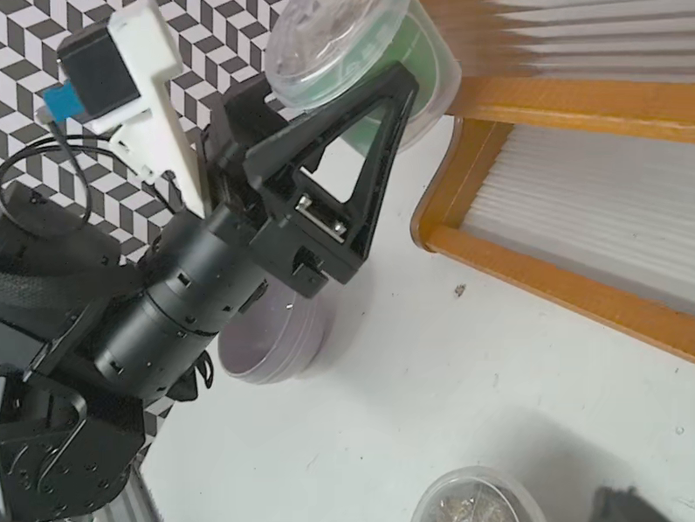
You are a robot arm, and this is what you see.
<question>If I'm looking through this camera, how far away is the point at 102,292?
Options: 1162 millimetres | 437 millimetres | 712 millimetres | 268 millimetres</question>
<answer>268 millimetres</answer>
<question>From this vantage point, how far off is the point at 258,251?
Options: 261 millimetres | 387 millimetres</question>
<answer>261 millimetres</answer>
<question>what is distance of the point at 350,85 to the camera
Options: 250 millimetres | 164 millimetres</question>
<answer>250 millimetres</answer>
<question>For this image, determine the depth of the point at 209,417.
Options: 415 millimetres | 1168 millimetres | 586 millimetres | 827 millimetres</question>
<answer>586 millimetres</answer>
